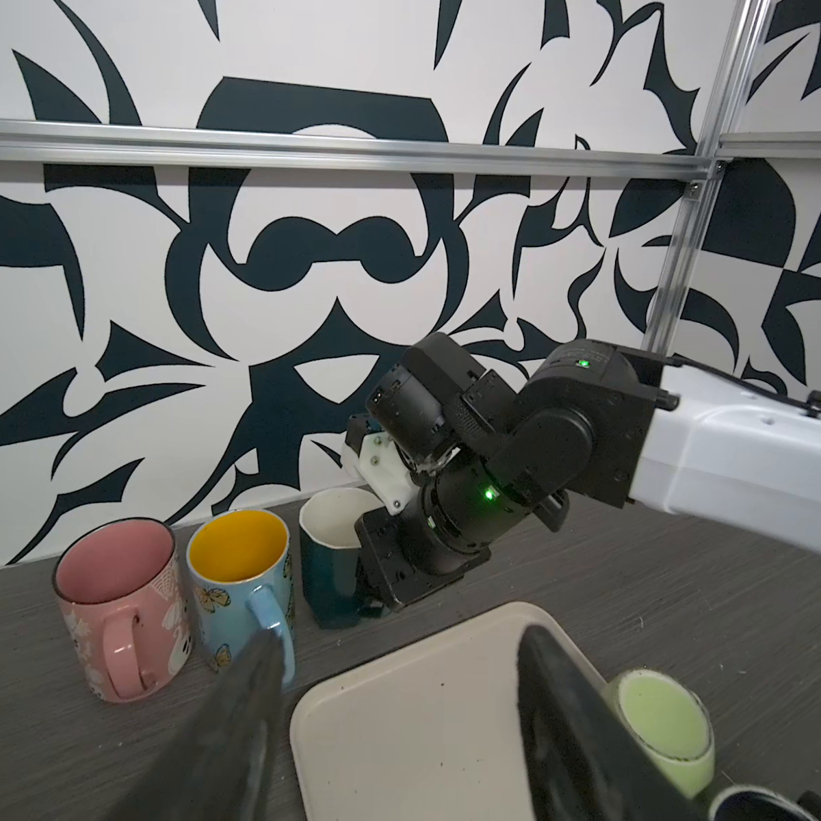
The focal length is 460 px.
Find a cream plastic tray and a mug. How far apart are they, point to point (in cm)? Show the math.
Cream plastic tray: pixel (404, 733), depth: about 37.8 cm
Mug: pixel (116, 571), depth: about 40.0 cm
Offset across the image: about 27.7 cm
Depth offset = 40.0 - 37.8 = 2.2 cm
Straight-line distance = sqrt(offset across the image^2 + depth offset^2) = sqrt(27.7^2 + 2.2^2) = 27.8 cm
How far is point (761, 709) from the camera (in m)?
0.414
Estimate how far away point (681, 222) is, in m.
0.767
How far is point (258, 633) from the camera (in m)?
0.088
